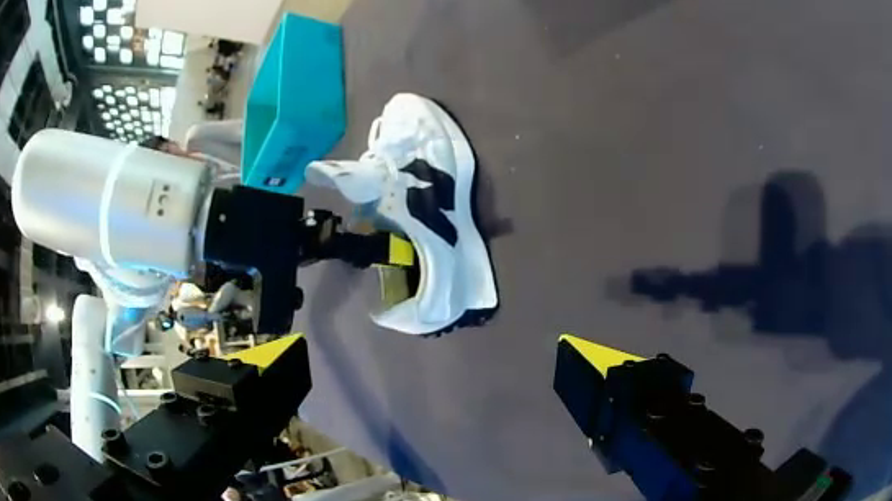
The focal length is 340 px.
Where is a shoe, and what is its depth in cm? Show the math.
Pixel: (416, 169)
Edges: (371, 127), (461, 317)
Size in pixels = √((461 − 371)² + (317 − 127)²) = 210 px
Physical size ≈ 22.4 cm
Distance from the camera = focal length × physical size ÷ size in pixels = 340 × 22.4 ÷ 210 = 36.3 cm
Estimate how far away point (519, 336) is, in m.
0.327
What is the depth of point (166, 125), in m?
5.582
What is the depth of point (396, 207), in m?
0.323
